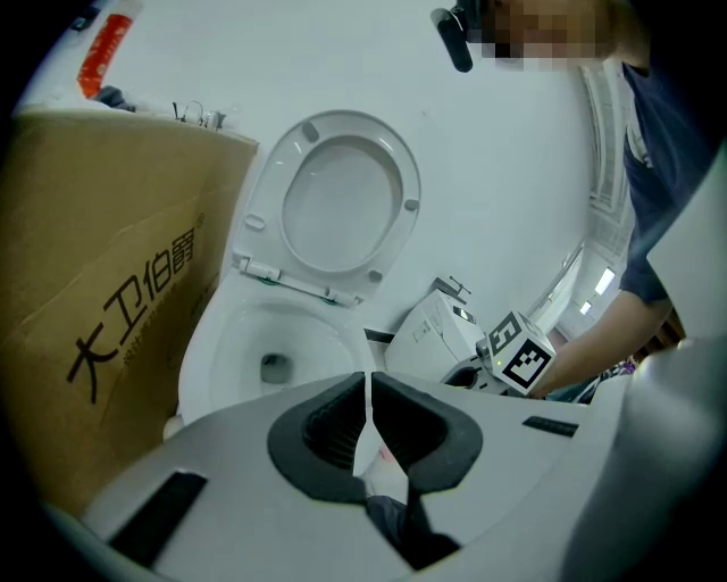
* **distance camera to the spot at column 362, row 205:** 36.1 cm.
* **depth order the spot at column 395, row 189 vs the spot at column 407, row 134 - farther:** The spot at column 407, row 134.
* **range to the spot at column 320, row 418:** 6.2 cm.
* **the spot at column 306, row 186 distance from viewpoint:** 30.5 cm.
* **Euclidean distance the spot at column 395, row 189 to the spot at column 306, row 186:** 19.7 cm.
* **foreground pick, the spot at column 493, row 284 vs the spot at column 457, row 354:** The spot at column 457, row 354.
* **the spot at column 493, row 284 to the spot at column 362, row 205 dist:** 121.1 cm.
